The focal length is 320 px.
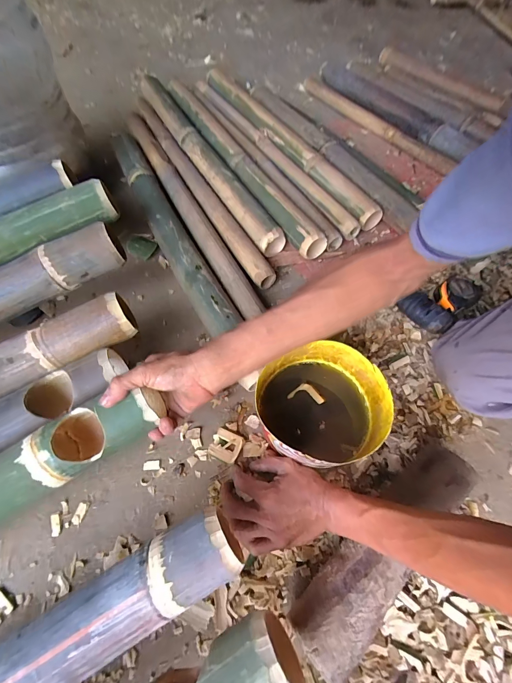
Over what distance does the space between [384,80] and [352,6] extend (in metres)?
0.463

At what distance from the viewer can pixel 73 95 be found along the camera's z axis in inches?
31.86

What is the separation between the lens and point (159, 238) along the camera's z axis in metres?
0.570

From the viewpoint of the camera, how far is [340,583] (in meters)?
0.326

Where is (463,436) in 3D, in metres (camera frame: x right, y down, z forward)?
(0.291, 0.134, 0.452)

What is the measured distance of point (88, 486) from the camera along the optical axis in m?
0.421

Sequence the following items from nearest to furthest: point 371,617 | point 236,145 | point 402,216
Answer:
point 371,617 → point 402,216 → point 236,145

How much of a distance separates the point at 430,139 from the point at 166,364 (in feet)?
2.453

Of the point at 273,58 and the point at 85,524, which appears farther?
the point at 273,58

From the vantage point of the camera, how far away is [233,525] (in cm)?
37.2

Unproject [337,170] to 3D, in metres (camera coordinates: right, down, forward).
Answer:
(0.157, -0.330, 0.623)

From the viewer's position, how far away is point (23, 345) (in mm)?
379

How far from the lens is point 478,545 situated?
0.234 meters

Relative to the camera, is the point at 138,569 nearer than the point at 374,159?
Yes

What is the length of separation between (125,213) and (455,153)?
27.12 inches

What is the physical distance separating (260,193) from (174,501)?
1.765 feet

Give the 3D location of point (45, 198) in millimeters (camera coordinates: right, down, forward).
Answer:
(-317, -216, 485)

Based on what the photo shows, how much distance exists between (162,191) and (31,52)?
253 millimetres

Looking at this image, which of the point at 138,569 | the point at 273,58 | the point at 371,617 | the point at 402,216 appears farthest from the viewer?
the point at 273,58

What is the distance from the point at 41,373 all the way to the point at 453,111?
3.094 ft

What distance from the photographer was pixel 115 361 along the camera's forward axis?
1.376 ft

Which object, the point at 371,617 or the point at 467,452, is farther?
the point at 467,452

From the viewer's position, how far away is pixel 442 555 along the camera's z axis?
0.251 meters
